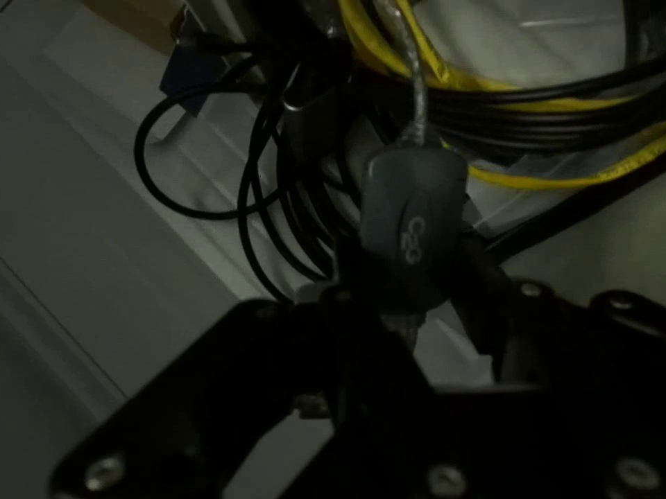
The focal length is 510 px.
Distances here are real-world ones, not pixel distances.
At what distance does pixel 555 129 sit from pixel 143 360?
328mm

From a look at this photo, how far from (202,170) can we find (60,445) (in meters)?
0.232

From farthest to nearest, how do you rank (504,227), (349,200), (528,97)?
(349,200)
(504,227)
(528,97)

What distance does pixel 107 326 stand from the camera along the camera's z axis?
39.3 cm

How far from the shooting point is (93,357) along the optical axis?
0.393 m

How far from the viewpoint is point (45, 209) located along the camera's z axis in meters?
0.401

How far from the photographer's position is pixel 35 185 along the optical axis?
403 millimetres

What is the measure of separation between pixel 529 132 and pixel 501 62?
0.141ft

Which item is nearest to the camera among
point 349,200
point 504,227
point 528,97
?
point 528,97

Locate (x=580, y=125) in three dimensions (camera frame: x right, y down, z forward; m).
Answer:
(0.099, -0.050, 0.202)

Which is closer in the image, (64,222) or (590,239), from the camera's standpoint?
(590,239)

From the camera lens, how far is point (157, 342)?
38.9cm

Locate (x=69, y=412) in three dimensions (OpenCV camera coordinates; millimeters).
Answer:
(-203, 125, 392)

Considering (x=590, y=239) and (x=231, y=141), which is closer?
(x=590, y=239)

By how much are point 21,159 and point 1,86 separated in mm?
63

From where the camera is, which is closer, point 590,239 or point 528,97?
point 528,97

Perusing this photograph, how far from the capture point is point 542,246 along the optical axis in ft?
1.017

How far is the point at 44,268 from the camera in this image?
40.0 cm

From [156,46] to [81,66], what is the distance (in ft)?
0.233

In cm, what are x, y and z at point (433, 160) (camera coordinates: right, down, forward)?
(2.9, -2.5, 14.4)

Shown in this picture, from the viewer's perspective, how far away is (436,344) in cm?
35.5

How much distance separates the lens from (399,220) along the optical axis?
0.149m

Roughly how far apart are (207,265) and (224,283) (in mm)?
19
